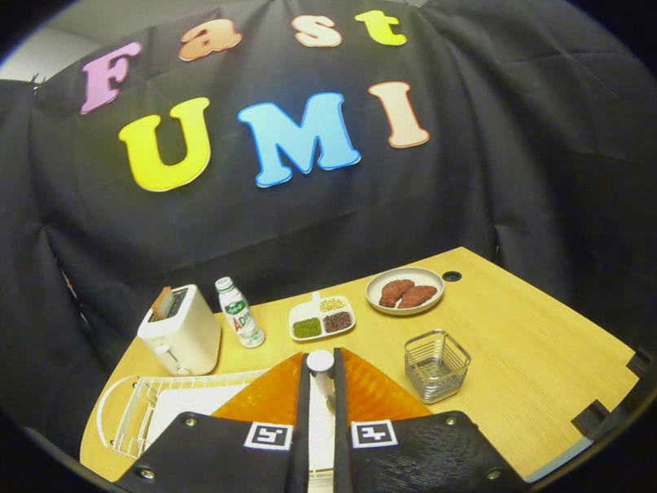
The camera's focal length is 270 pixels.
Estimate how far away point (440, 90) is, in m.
0.824
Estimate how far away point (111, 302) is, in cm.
72.2
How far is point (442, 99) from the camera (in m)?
0.840
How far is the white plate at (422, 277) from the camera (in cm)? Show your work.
Real size ≈ 20.4 cm
Edges: (365, 291), (443, 291)
Size in the image = 443 - 365 = 78 px
Depth = focal length × real size / size in the image = 270 × 20.4 / 78 = 70.6 cm
